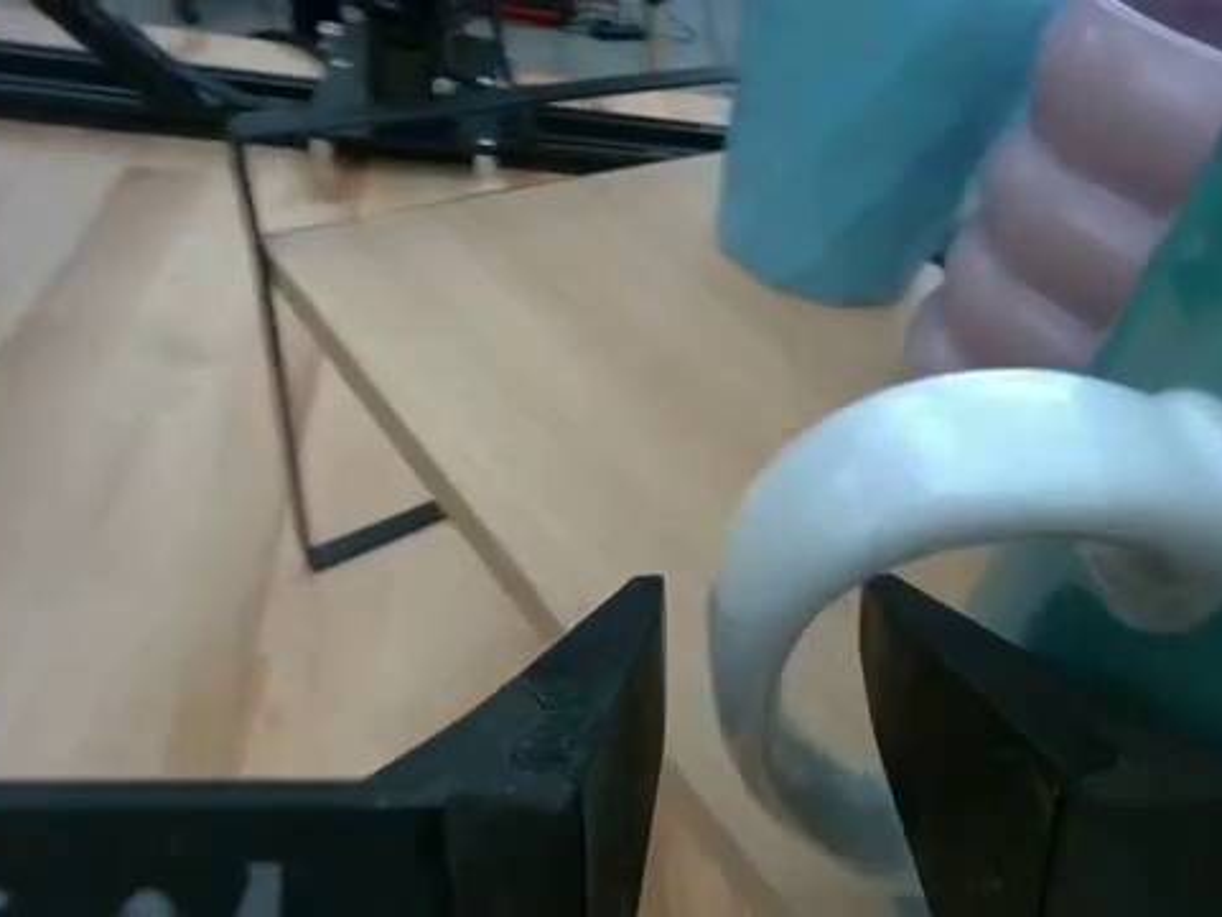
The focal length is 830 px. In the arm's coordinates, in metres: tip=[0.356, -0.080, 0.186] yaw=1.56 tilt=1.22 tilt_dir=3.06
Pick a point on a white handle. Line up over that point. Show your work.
White handle: at (1001, 454)
Spot straight below the gripper: (695, 792)
Gap right in the image ≈ 0.005 m
Gap up in the image ≈ -0.020 m, ignoring height (the point only appears above the landing spot because of the viewpoint)
Image right, in the arm's axes = (cos(yaw), sin(yaw)) = (cos(1.56), sin(1.56)) = (0.011, 1.000)
Image up, in the arm's axes = (-sin(yaw), cos(yaw)) = (-1.000, 0.011)
Move = gap right · image right + gap up · image up = 0.005 · (0.011, 1.000) + (-0.020) · (-1.000, 0.011) = (0.020, 0.005) m
Goal = tip + move = (0.356, -0.080) + (0.020, 0.005) = (0.376, -0.075) m
Distance to move = √(0.020² + 0.005²) = 0.021 m
Already lined up (within 0.02 m)? 0.021 ≥ 0.02, so no
